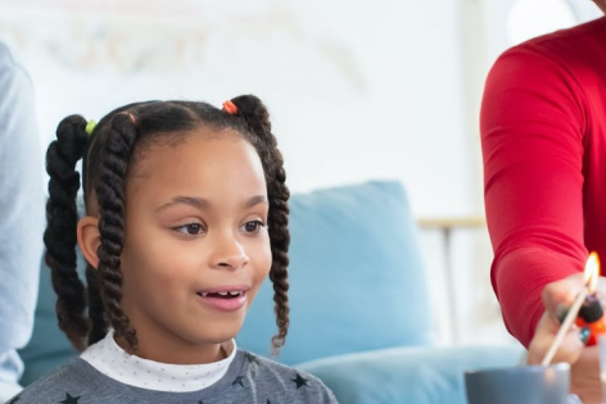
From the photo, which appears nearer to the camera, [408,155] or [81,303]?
[81,303]

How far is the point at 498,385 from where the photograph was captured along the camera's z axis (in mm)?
950

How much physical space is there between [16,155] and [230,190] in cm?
72

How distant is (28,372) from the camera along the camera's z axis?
2470mm

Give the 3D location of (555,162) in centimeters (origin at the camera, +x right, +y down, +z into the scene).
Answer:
(28, -4, 157)

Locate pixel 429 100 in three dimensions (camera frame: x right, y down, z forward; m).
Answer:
(0.37, -0.30, 4.16)

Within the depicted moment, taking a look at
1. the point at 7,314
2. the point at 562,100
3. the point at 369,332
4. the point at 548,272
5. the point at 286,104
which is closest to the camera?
the point at 548,272

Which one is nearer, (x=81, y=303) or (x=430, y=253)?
(x=81, y=303)

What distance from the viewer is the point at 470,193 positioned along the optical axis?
4.22 meters

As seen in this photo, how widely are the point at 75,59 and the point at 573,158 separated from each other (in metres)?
2.13

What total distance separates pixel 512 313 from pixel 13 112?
38.9 inches

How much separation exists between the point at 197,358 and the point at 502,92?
490 millimetres

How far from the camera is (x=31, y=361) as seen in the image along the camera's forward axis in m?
2.49

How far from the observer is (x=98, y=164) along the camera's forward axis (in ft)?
4.98

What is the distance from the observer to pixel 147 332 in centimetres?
147

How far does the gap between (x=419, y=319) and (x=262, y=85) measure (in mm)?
1107

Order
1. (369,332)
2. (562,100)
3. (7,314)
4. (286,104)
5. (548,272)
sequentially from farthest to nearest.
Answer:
1. (286,104)
2. (369,332)
3. (7,314)
4. (562,100)
5. (548,272)

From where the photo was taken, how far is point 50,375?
1492mm

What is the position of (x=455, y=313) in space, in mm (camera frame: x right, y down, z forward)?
(445, 326, 4157)

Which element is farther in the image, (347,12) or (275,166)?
(347,12)

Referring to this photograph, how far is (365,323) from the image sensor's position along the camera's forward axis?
2.79m

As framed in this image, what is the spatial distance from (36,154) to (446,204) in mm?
2206

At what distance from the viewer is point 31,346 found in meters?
2.50
